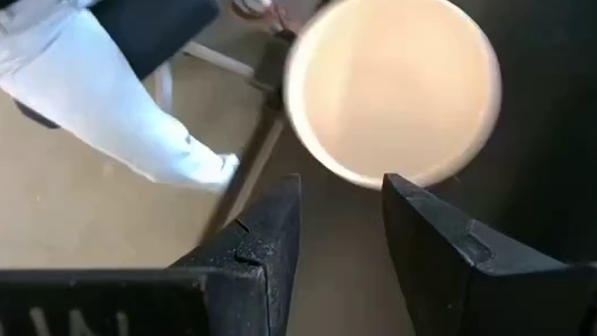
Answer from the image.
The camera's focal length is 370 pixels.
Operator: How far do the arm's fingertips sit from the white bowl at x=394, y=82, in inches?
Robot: The distance from the fingertips to the white bowl at x=394, y=82 is 9.1 inches.
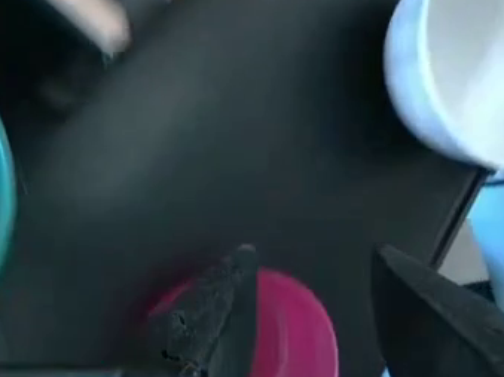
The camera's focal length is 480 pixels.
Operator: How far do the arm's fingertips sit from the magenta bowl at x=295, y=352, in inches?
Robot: The distance from the fingertips to the magenta bowl at x=295, y=352 is 8.0 inches.
